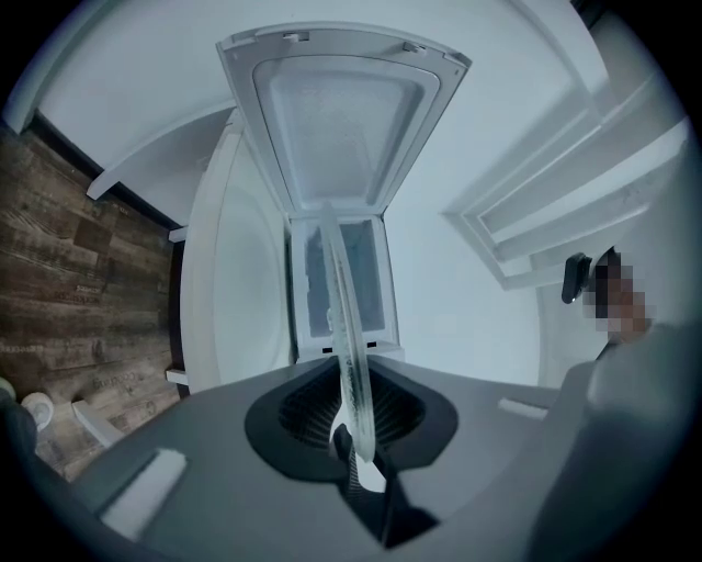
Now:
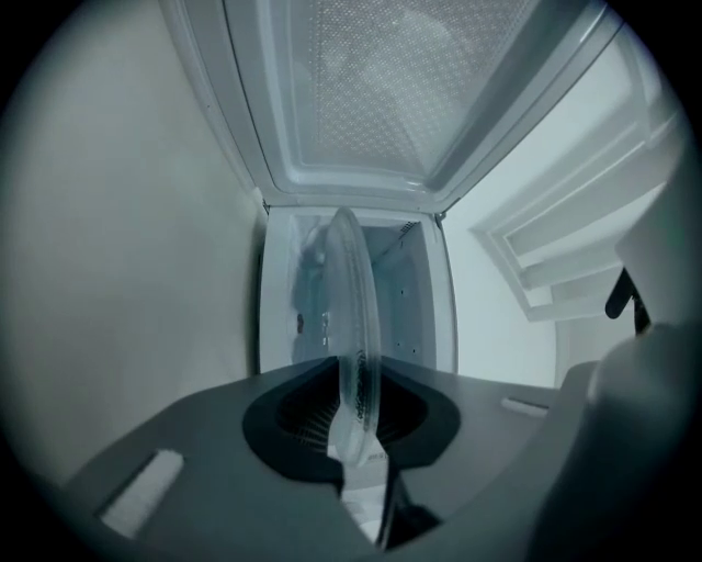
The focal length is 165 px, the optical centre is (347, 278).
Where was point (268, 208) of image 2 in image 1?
[290, 220]
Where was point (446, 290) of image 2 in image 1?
[385, 253]
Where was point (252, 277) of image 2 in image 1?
[286, 254]
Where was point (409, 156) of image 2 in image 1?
[353, 193]
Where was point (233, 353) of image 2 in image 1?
[282, 286]
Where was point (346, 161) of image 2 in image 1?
[326, 198]
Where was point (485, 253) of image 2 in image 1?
[457, 232]
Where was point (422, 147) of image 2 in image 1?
[358, 189]
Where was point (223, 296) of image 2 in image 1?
[279, 260]
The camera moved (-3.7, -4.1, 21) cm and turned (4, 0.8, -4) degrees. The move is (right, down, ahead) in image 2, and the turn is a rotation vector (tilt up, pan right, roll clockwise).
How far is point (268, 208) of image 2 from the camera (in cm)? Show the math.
In image 1: (290, 220)
Lens distortion: too large to triangulate
Estimated depth ~ 18.2 cm
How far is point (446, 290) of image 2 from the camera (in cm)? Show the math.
In image 1: (385, 253)
Lens distortion: too large to triangulate
Estimated depth ~ 19.5 cm
